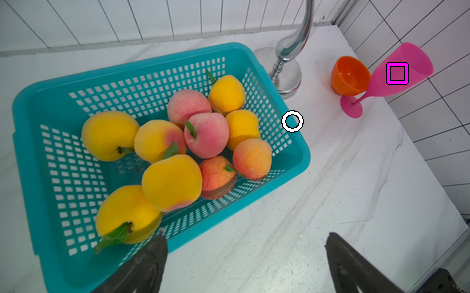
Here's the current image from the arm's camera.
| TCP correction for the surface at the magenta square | 0.317 m right; 0.062 m up |
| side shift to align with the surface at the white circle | 0.090 m right |
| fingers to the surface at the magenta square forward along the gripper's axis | 0.300 m |
